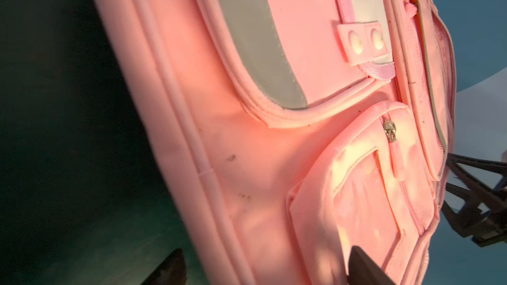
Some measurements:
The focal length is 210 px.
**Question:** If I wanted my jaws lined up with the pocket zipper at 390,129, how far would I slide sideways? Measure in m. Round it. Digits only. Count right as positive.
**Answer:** +0.10

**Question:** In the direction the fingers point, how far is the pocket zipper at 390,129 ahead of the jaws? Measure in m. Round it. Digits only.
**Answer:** 0.08

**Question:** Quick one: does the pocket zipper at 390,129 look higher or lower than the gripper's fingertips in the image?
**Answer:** higher

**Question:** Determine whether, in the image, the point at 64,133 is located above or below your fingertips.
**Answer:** above

